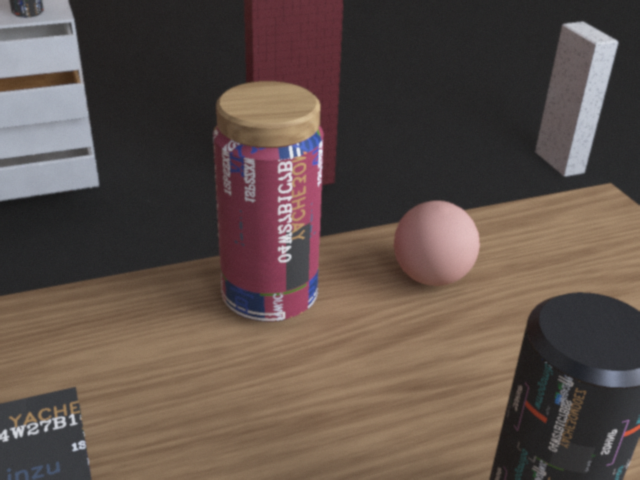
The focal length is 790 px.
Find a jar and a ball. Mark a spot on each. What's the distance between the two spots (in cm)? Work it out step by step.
Jar: pixel (268, 198), depth ≈ 44.0 cm
Ball: pixel (436, 243), depth ≈ 49.9 cm
Difference across the image ≈ 10.6 cm
Depth difference = 49.9 − 44.0 = 5.9 cm
Distance = √(difference across the image² + depth difference²) = √(10.6² + 5.9²) = 12.1 cm
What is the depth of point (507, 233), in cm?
59.0
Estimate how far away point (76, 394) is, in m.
0.425
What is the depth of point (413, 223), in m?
0.509
